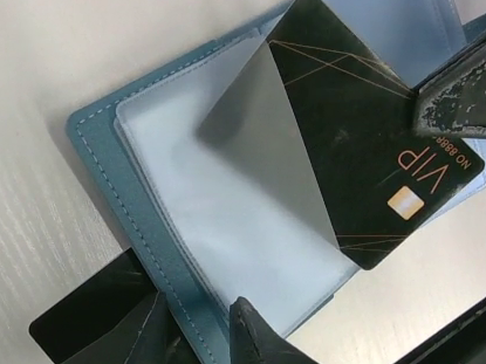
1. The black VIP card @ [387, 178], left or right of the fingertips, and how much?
I need to move sideways to line up with the black VIP card @ [387, 178], and the move is 6.4 cm to the right.
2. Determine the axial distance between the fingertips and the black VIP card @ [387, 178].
Depth-wise, along the approach, the black VIP card @ [387, 178] lies in front of the fingers by 3.5 cm.
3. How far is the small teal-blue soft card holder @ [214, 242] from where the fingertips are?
Straight-line range from the fingertips to the small teal-blue soft card holder: 2.3 cm.
